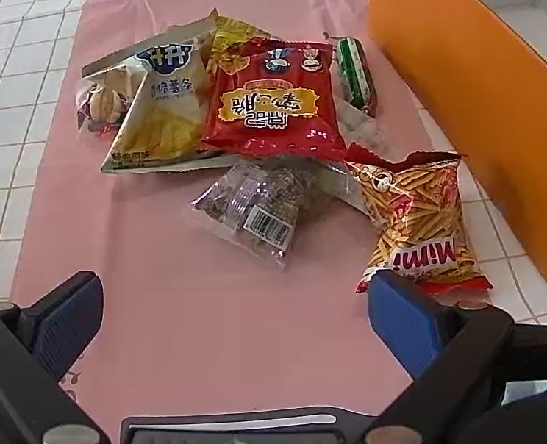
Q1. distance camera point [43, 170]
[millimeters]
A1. That's 386 millimeters.

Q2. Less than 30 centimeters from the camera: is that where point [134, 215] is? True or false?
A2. False

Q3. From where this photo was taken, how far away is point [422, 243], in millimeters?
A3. It's 295 millimeters away.

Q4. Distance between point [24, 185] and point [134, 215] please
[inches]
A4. It comes to 3.7 inches.

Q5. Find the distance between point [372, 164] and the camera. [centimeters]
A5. The camera is 31.2 centimeters from point [372, 164].

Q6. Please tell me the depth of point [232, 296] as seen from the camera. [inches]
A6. The depth is 12.7 inches.

